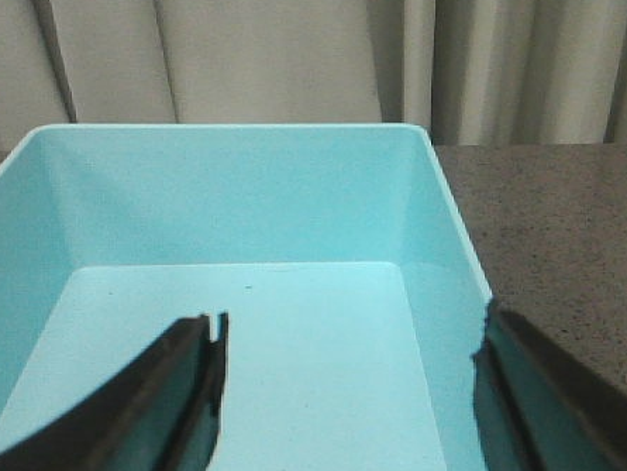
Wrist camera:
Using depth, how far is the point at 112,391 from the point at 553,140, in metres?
0.646 m

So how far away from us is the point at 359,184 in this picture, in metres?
0.443 m

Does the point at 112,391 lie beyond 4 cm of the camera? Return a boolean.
true

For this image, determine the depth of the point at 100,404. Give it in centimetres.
8.7 cm

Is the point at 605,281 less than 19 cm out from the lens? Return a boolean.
false

